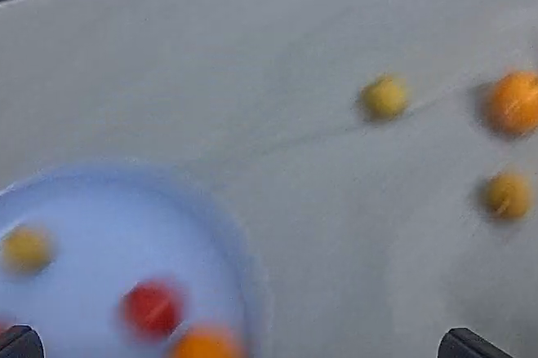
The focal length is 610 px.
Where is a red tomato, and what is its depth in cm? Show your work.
Position in the image: (150, 305)
Opposite edges: (122, 309), (181, 309)
Span in pixels = 181 - 122 = 59 px
Actual span ~ 3.0 cm
Distance from the camera = focal length * actual span / span in pixels = 610 * 3.0 / 59 = 31.0 cm
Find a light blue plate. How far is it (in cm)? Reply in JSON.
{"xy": [123, 224], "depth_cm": 32.9}
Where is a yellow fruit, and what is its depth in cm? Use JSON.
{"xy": [509, 195], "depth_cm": 31.2}
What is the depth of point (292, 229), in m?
0.333
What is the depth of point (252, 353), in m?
0.275
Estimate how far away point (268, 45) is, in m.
0.403
